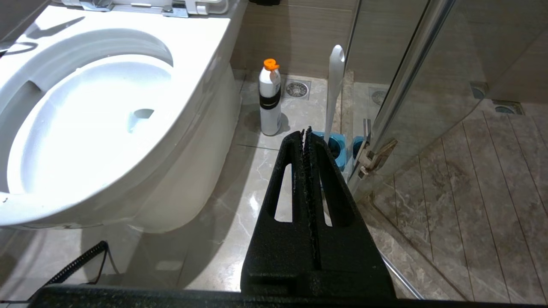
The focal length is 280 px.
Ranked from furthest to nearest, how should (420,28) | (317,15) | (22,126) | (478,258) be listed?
(317,15)
(478,258)
(22,126)
(420,28)

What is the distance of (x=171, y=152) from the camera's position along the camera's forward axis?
465mm

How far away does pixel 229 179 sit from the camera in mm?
830

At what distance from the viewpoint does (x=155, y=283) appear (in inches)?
27.01

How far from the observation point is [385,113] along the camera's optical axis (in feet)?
1.333

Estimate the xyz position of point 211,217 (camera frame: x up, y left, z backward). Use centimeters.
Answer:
(-17.6, 17.0, -76.7)

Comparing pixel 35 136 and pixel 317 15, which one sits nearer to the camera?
pixel 35 136

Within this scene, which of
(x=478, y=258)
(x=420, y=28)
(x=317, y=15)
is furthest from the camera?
(x=317, y=15)

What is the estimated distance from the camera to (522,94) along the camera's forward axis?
97.8cm

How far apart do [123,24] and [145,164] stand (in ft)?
1.161

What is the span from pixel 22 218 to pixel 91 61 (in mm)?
399

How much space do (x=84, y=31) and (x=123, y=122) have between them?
0.205 meters

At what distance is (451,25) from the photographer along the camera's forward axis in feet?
0.928

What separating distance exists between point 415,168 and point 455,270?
290 millimetres

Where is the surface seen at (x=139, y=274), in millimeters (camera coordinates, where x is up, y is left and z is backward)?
(-309, 340, -700)

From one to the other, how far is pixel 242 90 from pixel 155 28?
50.5cm

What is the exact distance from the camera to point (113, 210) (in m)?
0.429

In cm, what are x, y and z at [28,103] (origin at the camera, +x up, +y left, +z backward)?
(9.5, 46.1, -51.8)

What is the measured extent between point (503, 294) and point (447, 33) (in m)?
0.667

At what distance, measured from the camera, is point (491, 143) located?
0.881 m

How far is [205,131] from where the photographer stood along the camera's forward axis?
2.056 feet

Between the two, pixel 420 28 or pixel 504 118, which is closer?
pixel 420 28
